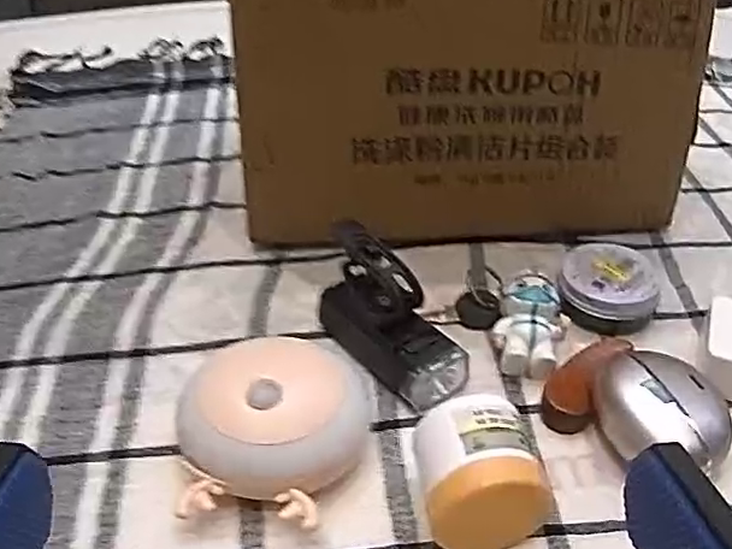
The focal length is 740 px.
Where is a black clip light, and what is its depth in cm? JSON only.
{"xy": [389, 330], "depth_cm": 29.6}
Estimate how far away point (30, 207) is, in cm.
41.6
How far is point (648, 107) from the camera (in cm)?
33.6
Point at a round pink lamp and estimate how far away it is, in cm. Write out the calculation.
Location: (275, 420)
Edge pixels: (176, 421), (372, 441)
Span in pixels = √((372 − 176)² + (441 − 421)²) = 197 px
Actual span ≈ 7.0 cm
Depth = focal length × actual span / span in pixels = 740 × 7.0 / 197 = 26.3 cm
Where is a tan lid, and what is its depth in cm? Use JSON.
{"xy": [482, 471], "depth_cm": 21.5}
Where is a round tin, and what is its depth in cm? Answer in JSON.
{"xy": [608, 282], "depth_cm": 32.1}
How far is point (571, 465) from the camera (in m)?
0.26
